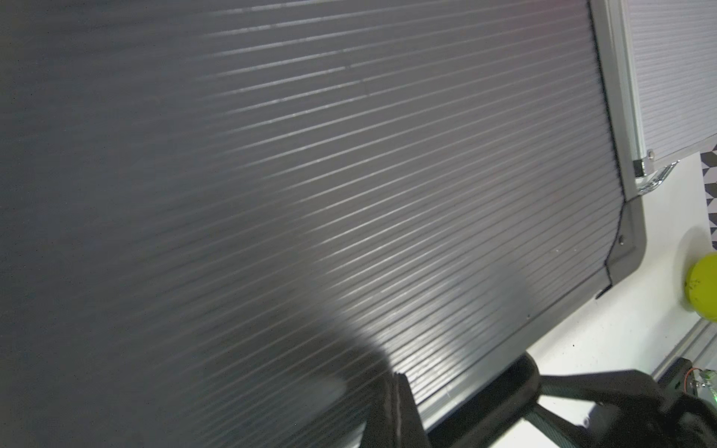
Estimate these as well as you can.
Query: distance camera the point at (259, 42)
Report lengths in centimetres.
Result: Looks like 7.0 centimetres.
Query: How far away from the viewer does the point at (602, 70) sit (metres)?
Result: 0.131 metres or so.
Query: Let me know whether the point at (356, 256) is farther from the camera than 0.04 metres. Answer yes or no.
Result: yes
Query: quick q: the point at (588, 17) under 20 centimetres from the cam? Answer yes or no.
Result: yes
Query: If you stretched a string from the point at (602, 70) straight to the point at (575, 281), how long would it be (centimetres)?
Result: Somewhere around 10.6 centimetres.
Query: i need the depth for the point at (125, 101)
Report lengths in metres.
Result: 0.060 metres or so.
